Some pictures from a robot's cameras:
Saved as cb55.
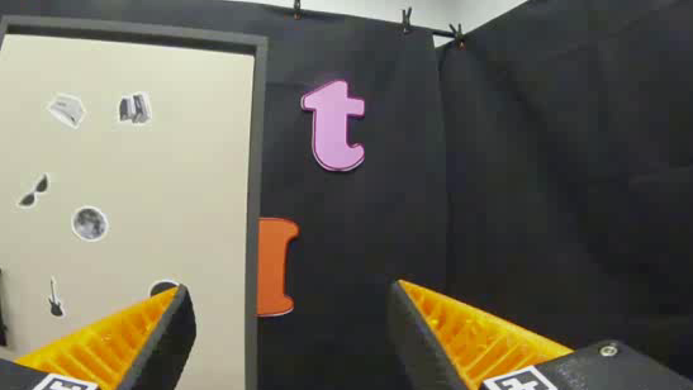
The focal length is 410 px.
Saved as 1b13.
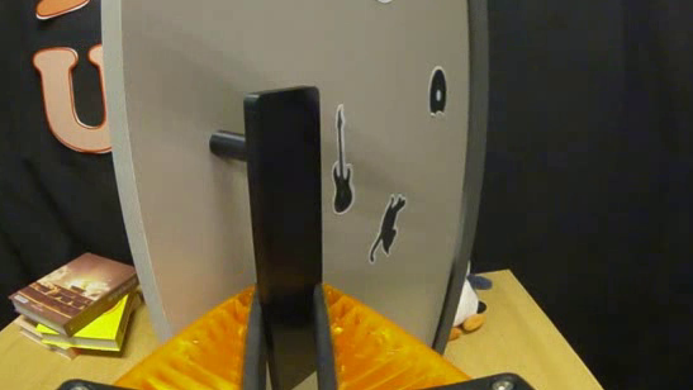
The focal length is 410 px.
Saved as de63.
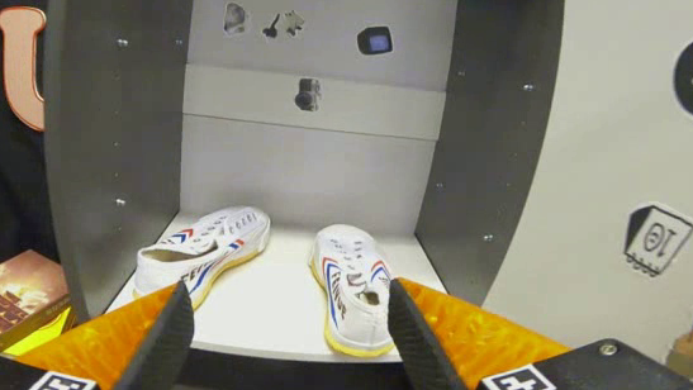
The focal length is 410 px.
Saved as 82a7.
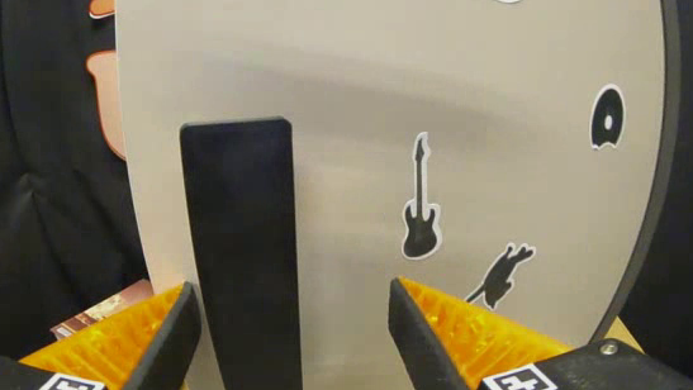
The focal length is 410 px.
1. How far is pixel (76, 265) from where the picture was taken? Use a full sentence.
Pixel (76, 265) has a depth from the camera of 85.3cm.
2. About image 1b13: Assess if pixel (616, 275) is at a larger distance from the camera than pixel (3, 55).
yep
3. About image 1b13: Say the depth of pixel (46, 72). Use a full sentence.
The camera is separated from pixel (46, 72) by 72.9cm.
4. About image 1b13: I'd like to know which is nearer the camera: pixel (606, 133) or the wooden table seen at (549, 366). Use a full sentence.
Of pixel (606, 133) and the wooden table seen at (549, 366), nearest the camera position is the wooden table seen at (549, 366).
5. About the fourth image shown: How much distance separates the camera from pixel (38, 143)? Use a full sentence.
Pixel (38, 143) has a depth from the camera of 75.7cm.
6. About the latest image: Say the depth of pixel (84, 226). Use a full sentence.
Pixel (84, 226) has a depth from the camera of 83.6cm.
